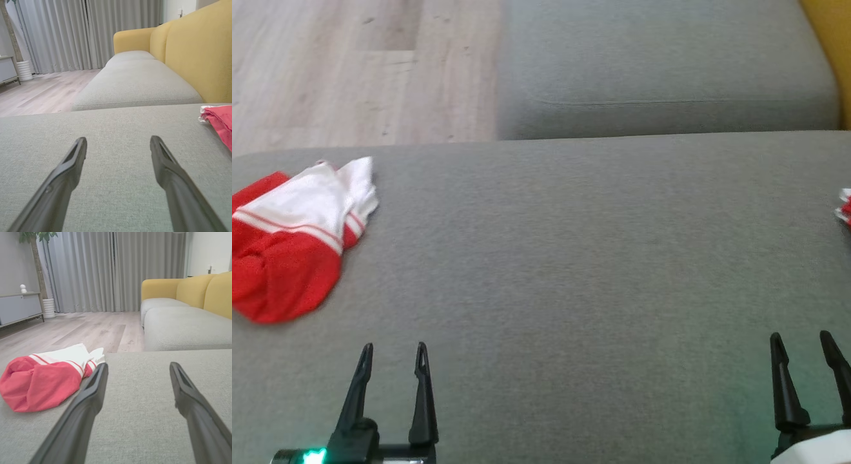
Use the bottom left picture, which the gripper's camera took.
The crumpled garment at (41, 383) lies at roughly 28 centimetres from the camera.
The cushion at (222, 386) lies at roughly 26 centimetres from the camera.
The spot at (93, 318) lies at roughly 303 centimetres from the camera.
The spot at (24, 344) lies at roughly 182 centimetres from the camera.
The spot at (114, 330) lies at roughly 212 centimetres from the camera.
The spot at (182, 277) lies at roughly 333 centimetres from the camera.
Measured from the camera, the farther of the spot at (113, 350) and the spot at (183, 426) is the spot at (113, 350).
